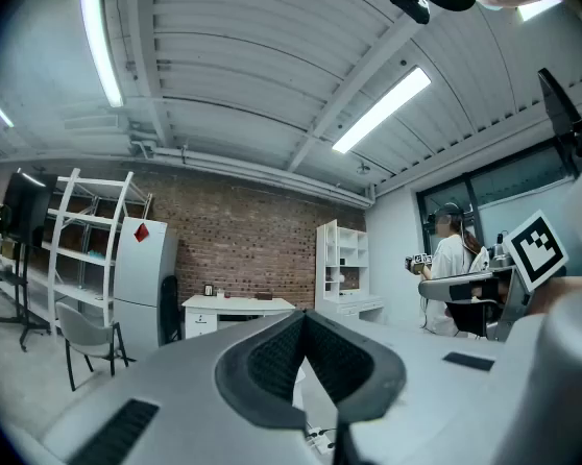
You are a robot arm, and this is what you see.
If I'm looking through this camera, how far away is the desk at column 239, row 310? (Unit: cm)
146.3 cm.
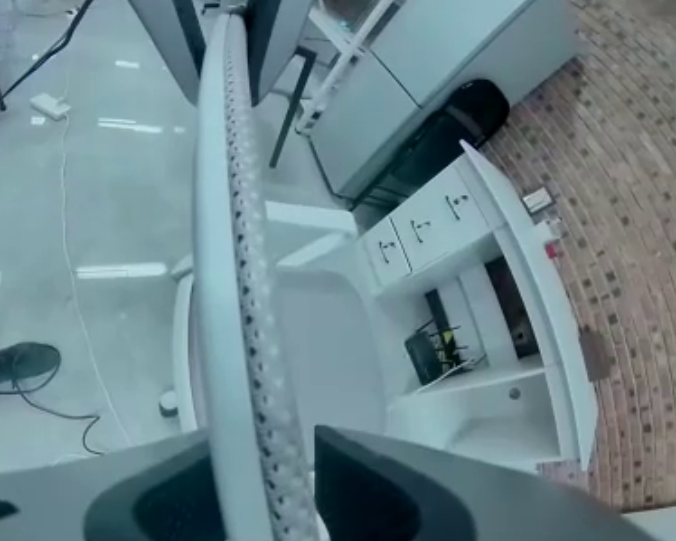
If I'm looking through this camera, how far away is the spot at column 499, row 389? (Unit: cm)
124.4 cm.
